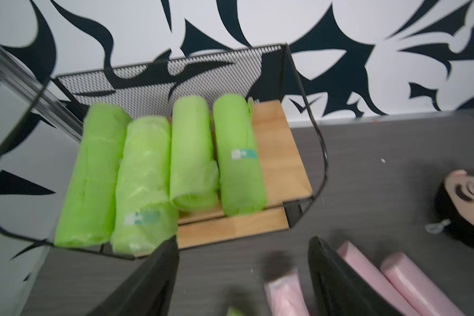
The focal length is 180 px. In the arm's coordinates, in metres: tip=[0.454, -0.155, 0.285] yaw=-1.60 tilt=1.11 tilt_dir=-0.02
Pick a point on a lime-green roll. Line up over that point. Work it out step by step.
Lime-green roll: pixel (194, 170)
Going straight down, the gripper lands at: (244, 279)
Offset right in the image ≈ -0.046 m
Offset up in the image ≈ 0.075 m
Image right, in the arm's axes = (cos(yaw), sin(yaw)) = (cos(-1.60), sin(-1.60)) = (-0.029, -1.000)
Image up, in the arm's axes = (-sin(yaw), cos(yaw)) = (1.000, -0.029)
Move = offset right × image right + offset up × image up = -0.046 × (-0.029, -1.000) + 0.075 × (1.000, -0.029) = (0.076, 0.044) m
Target = tip + move = (0.454, -0.155) + (0.076, 0.044) = (0.530, -0.111) m
Length of the move = √(0.076² + 0.044²) = 0.088 m
Lined up before the move (within 0.02 m)? 0.088 ≥ 0.02, so no
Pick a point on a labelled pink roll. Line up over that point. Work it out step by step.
Labelled pink roll: pixel (404, 274)
Going straight down, the gripper lands at: (244, 279)
Offset right in the image ≈ 0.237 m
Offset up in the image ≈ 0.002 m
Image right, in the arm's axes = (cos(yaw), sin(yaw)) = (cos(-1.60), sin(-1.60)) = (-0.029, -1.000)
Image up, in the arm's axes = (-sin(yaw), cos(yaw)) = (1.000, -0.029)
Move = offset right × image right + offset up × image up = 0.237 × (-0.029, -1.000) + 0.002 × (1.000, -0.029) = (-0.005, -0.237) m
Target = tip + move = (0.454, -0.155) + (-0.005, -0.237) = (0.449, -0.392) m
Length of the move = √((-0.005)² + (-0.237)²) = 0.237 m
Lined up before the move (within 0.02 m)? 0.237 ≥ 0.02, so no
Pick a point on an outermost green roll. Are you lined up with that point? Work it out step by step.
Outermost green roll: pixel (146, 224)
Going straight down, the gripper lands at: (244, 279)
Offset right in the image ≈ -0.084 m
Offset up in the image ≈ 0.029 m
Image right, in the arm's axes = (cos(yaw), sin(yaw)) = (cos(-1.60), sin(-1.60)) = (-0.029, -1.000)
Image up, in the arm's axes = (-sin(yaw), cos(yaw)) = (1.000, -0.029)
Move = offset right × image right + offset up × image up = -0.084 × (-0.029, -1.000) + 0.029 × (1.000, -0.029) = (0.031, 0.083) m
Target = tip + move = (0.454, -0.155) + (0.031, 0.083) = (0.485, -0.072) m
Length of the move = √(0.031² + 0.083²) = 0.089 m
Lined up (within 0.02 m)? 0.089 ≥ 0.02, so no
